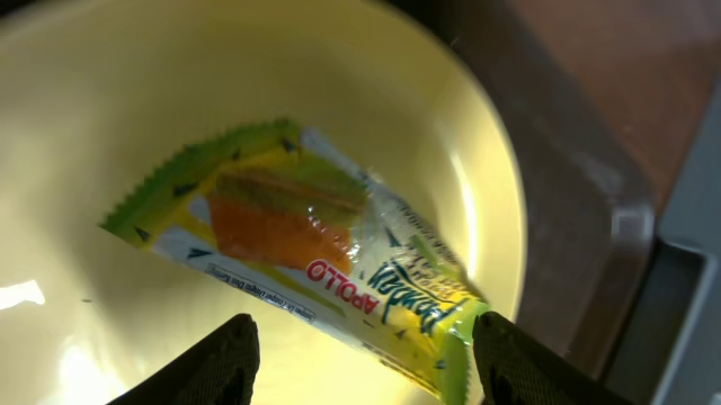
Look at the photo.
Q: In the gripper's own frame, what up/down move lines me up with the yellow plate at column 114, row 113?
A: 5.4 cm up.
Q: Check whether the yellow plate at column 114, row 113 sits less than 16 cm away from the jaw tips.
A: Yes.
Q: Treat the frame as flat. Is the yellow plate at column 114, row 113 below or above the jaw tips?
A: Above.
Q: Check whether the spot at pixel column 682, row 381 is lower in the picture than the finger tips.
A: Yes.
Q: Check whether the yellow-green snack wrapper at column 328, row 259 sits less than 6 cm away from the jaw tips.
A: Yes.
